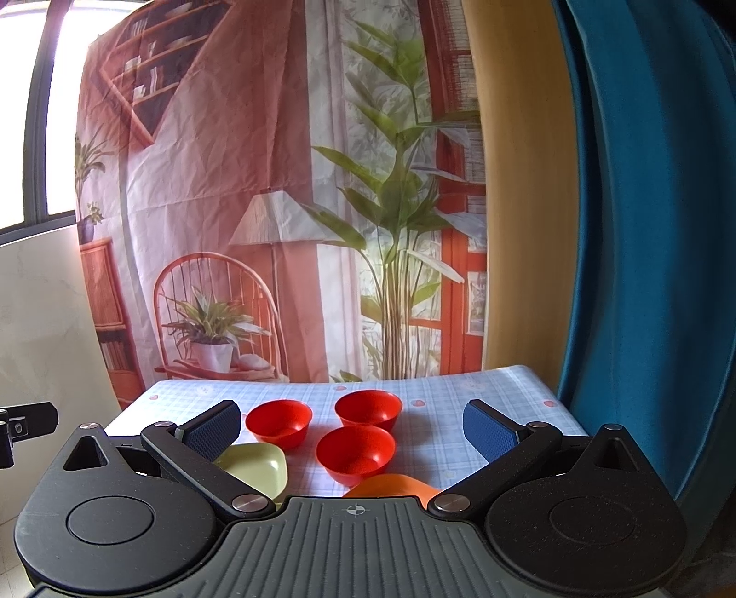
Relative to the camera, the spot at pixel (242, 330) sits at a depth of 89.2 centimeters.
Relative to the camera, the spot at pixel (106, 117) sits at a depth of 73.6 centimeters.
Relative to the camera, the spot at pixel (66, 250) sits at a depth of 94.2 centimeters.
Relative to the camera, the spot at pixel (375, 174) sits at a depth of 72.0 centimeters.
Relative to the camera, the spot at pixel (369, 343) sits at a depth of 85.8 centimeters.
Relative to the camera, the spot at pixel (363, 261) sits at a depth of 79.2 centimeters.
